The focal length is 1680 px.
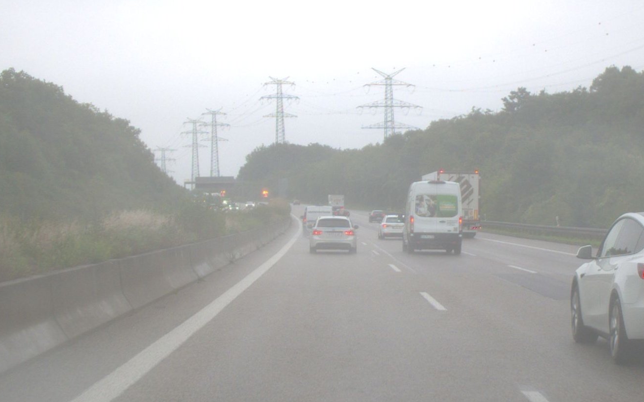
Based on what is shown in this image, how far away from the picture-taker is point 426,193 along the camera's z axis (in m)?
61.2

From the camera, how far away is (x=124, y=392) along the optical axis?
47.7ft

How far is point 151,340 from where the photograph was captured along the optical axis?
2004 cm

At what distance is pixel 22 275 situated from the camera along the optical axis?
17.3 m

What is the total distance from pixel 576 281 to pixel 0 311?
5.23 metres

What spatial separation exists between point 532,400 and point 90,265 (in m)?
8.92

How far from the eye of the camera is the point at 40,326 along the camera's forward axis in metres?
17.2

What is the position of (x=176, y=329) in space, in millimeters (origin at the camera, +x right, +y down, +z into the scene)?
(-1912, 1684, 22141)

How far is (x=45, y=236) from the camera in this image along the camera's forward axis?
22489mm

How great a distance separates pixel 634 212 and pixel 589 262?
62 centimetres

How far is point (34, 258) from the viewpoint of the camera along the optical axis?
19.3 meters

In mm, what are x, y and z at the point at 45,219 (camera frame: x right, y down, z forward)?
(-3638, 244, 22218)

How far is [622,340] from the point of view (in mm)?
15099

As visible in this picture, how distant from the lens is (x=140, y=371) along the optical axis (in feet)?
53.9

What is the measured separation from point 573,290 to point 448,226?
4609 centimetres

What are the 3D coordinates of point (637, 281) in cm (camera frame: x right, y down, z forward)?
(284, 72, 1505)
